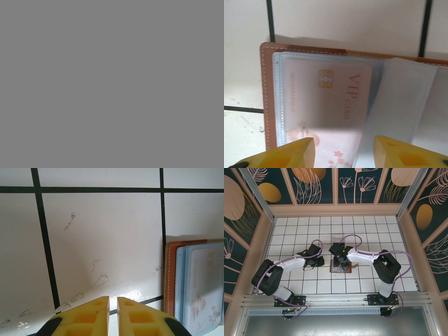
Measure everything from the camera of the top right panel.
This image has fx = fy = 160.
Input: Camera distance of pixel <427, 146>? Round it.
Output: Around 10 cm.
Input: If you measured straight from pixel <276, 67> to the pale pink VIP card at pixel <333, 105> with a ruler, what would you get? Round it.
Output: Around 4 cm.
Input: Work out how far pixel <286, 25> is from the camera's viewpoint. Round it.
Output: Around 11 cm.
